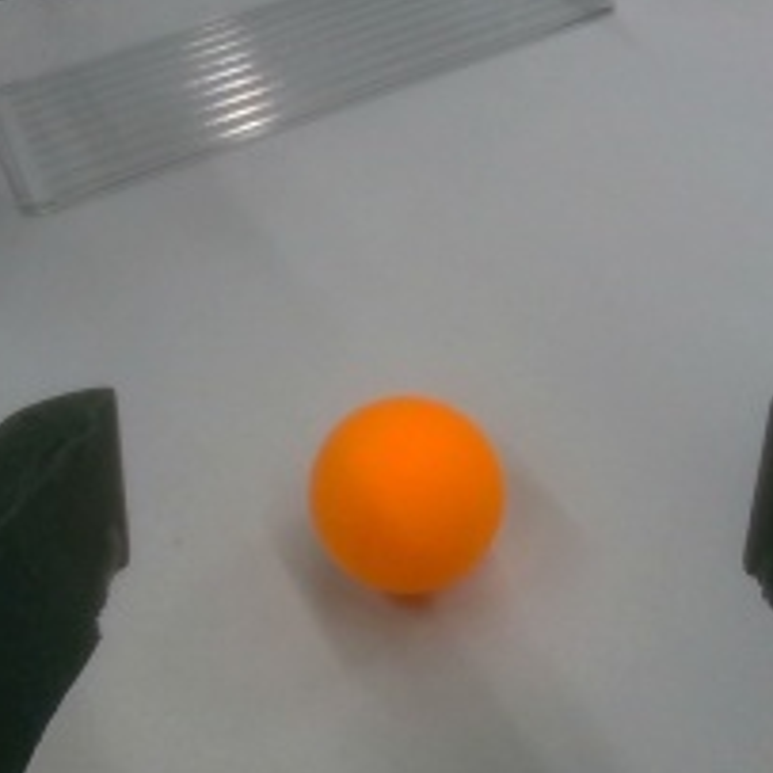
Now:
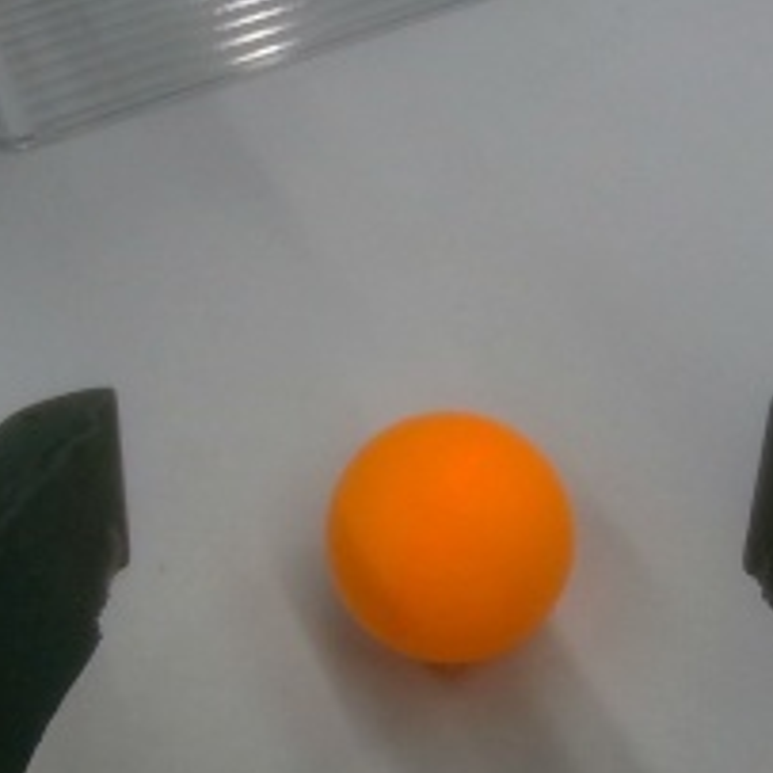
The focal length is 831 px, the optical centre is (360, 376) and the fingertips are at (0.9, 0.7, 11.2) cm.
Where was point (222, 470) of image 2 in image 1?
[219, 463]
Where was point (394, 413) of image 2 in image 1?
[361, 400]
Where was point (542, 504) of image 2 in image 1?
[480, 470]
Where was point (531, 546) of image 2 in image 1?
[472, 504]
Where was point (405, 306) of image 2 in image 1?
[375, 324]
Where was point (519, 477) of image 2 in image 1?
[461, 449]
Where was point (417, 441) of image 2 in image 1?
[379, 420]
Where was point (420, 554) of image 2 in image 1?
[383, 505]
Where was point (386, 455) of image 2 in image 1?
[355, 431]
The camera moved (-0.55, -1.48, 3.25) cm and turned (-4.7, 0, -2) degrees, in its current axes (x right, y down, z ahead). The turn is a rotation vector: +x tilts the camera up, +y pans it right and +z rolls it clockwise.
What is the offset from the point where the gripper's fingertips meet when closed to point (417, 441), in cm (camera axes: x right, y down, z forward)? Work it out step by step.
Same point in image 1: (379, 420)
Lens distortion: small
With the camera's turn undone = (379, 420) rotated by (4.7, 0, 2) degrees = (379, 352)
Shift in y = 352 - 441 = -89 px
Pixels from centre = 352 - 376 = -24 px
Depth = (focal length * move down - pixels from centre * move ahead) / shift = (831 * (-1.48) - (-24) * 3.25) / (-89) = (-1229.88 - (-78)) / (-89) = -1151.88 / (-89) = 12.9 cm
Right of the camera = (x - centre x) * depth / focal length = (417 - 360) * 12.9 / 831 = 0.9 cm
Down from the camera = (y - centre y) * depth / focal length = (441 - 376) * 12.9 / 831 = 1.0 cm
Offset = (right, down, depth) - fingertips = (0.9, 1.0, 12.9) - (0.9, 0.7, 11.2) = (0.0, 0.3, 1.7) cm
Would closing now pinch that exact spot? maybe
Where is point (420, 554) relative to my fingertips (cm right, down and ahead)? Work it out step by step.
Same point in image 1: (383, 505)
Lens distortion: small
With the camera's turn undone = (383, 505) rotated by (4.7, 0, 2) degrees = (379, 437)
Shift in y = 437 - 554 = -117 px
Pixels from centre = 437 - 376 = 61 px
Depth = (focal length * move down - pixels from centre * move ahead) / shift = (831 * (-1.48) - 61 * 3.25) / (-117) = (-1229.88 - 198.25) / (-117) = -1428.13 / (-117) = 12.2 cm
Right of the camera = (x - centre x) * depth / focal length = (420 - 360) * 12.2 / 831 = 0.9 cm
Down from the camera = (y - centre y) * depth / focal length = (554 - 376) * 12.2 / 831 = 2.6 cm
Offset = (right, down, depth) - fingertips = (0.9, 2.6, 12.2) - (0.9, 0.7, 11.2) = (0.0, 1.9, 1.0) cm
Would closing now pinch that exact spot? no
